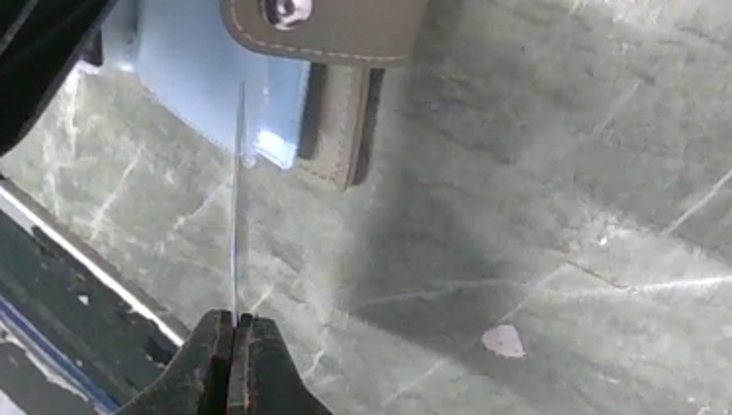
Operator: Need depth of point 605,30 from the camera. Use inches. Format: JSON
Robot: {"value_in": 6.3}
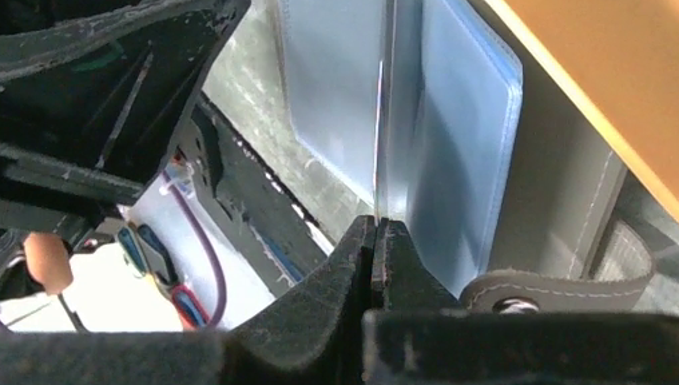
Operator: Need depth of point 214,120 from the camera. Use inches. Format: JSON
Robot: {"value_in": 14.7}
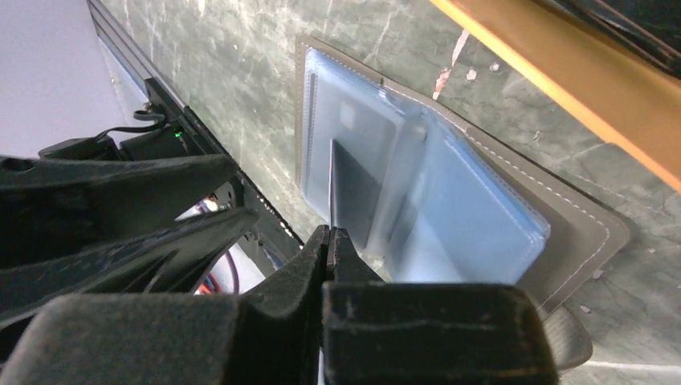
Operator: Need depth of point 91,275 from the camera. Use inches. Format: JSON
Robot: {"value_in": 4.6}
